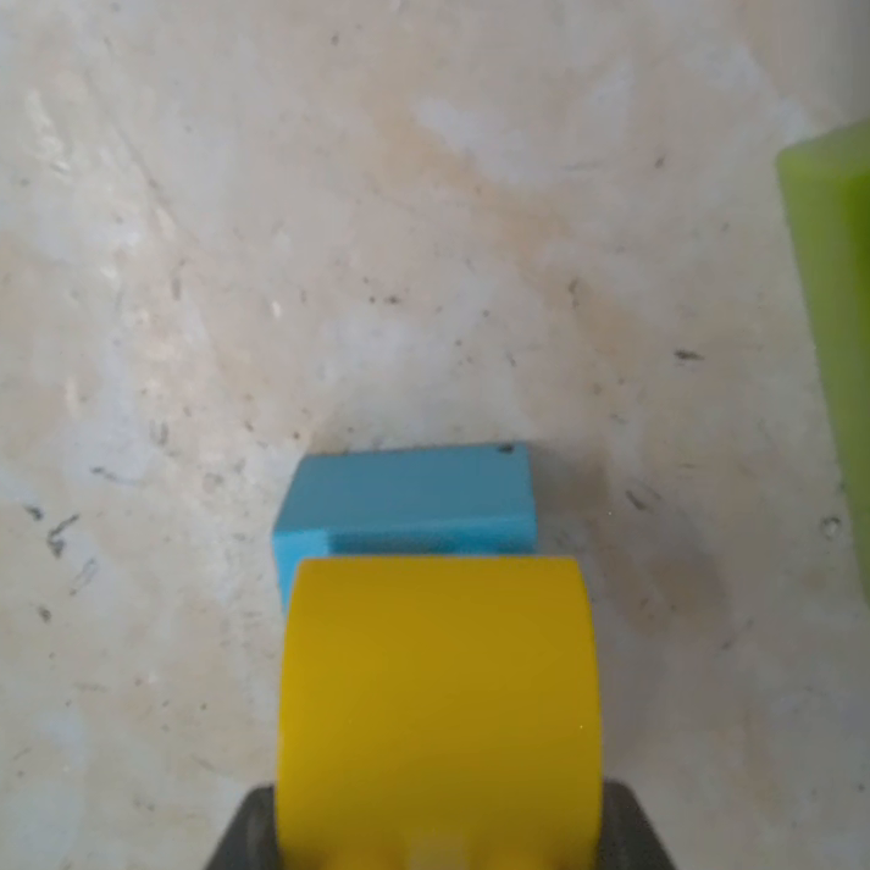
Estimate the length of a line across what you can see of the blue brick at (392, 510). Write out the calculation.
Real span ≈ 3.2 cm
Opposite edges: (272, 536), (529, 481)
Span in pixels = √((529 - 272)² + (536 - 481)²) = 263 px
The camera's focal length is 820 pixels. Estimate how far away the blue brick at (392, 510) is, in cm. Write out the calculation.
Depth = focal length · real span / span in pixels = 820 · 3.2 / 263 = 10.0 cm
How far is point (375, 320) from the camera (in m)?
0.108
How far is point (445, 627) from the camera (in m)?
0.082
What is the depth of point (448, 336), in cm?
10.9
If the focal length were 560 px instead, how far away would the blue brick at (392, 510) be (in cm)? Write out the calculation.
Depth = focal length · real span / span in pixels = 560 · 3.2 / 263 = 6.8 cm
